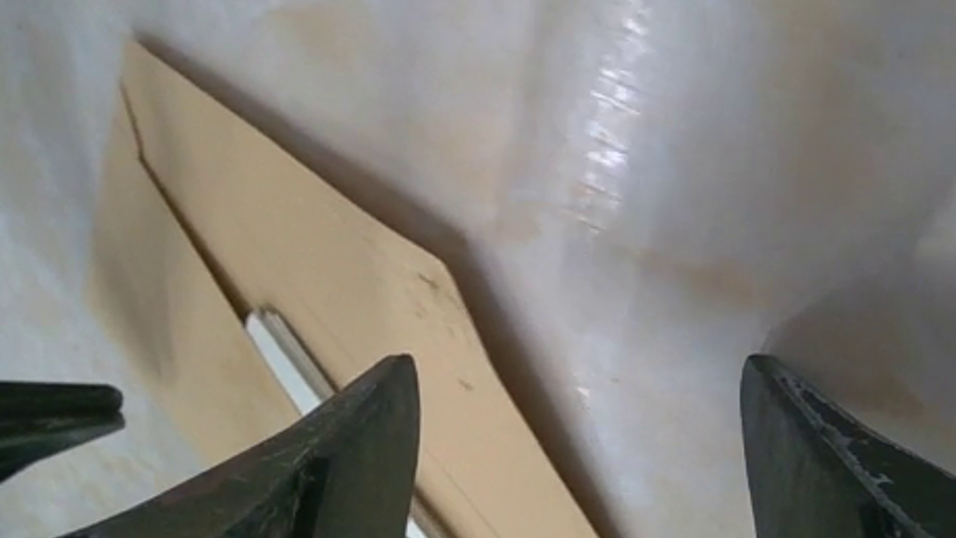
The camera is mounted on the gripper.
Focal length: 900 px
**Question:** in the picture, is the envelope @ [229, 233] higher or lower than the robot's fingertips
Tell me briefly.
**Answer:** The envelope @ [229, 233] is higher in the picture.

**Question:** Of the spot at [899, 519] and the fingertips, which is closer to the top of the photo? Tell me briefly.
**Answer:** The fingertips are nearer the top of the photo than the spot at [899, 519].

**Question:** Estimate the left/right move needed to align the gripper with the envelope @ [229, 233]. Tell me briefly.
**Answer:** For the envelope @ [229, 233]: 9.5 centimetres left.

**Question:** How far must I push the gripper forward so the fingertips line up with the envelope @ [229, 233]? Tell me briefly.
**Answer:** About 7.5 centimetres.

